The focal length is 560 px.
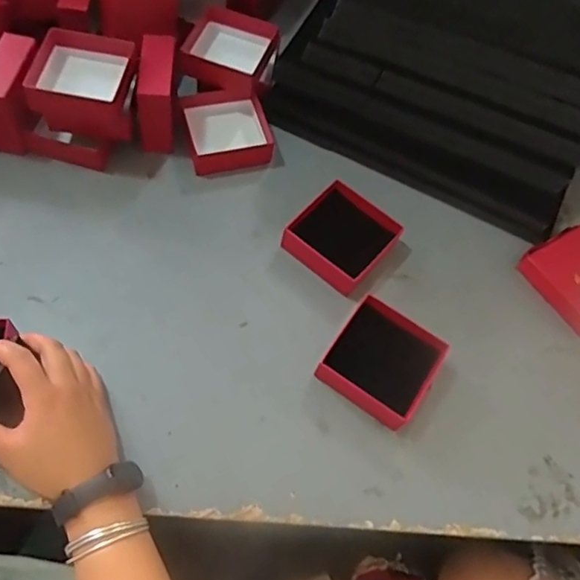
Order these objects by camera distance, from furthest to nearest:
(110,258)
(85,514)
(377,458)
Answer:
(110,258) → (377,458) → (85,514)

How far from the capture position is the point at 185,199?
1.956ft

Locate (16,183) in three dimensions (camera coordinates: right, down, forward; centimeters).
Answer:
(-30.2, -11.8, 58.6)

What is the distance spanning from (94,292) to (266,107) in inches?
11.72

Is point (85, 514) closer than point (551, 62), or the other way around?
point (85, 514)

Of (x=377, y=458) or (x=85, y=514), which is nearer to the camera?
(x=85, y=514)

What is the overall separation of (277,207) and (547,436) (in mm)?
341

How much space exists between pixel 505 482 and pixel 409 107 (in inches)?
15.63

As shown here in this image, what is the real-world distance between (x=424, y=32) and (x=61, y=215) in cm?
42.2

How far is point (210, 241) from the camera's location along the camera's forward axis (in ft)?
1.910

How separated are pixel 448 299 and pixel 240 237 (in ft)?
0.739

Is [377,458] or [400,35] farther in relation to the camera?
[400,35]

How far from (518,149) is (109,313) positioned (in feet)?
1.538

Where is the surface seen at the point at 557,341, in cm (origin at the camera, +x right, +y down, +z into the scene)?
(26.5, 5.0, 59.6)

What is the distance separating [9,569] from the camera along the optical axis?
50.5 centimetres

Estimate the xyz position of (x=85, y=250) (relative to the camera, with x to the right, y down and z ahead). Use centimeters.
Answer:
(-21.1, -4.1, 55.4)

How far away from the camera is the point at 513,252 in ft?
2.068

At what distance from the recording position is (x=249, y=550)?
57.7 centimetres

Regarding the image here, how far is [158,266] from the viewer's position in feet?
1.837

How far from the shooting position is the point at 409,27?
0.580m

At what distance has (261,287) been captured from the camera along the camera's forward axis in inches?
22.51

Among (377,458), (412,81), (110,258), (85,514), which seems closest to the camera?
(85,514)

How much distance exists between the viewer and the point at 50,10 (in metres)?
0.604
